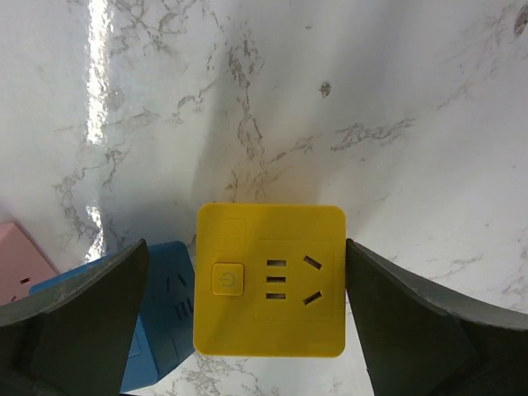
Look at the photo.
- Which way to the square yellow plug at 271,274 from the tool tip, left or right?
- Right.
